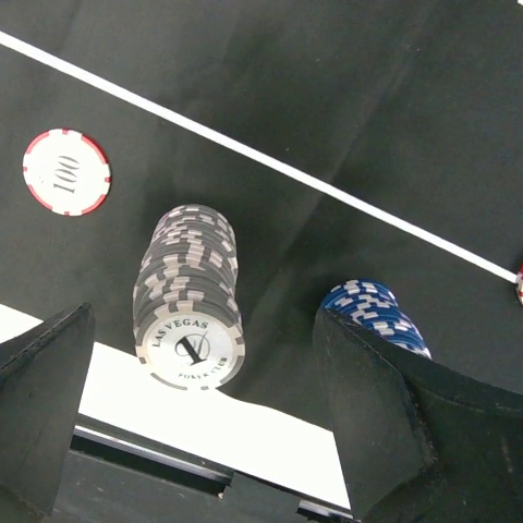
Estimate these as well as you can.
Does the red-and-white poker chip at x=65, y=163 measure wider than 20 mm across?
Yes.
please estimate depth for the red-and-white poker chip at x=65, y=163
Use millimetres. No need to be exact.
Around 193 mm.
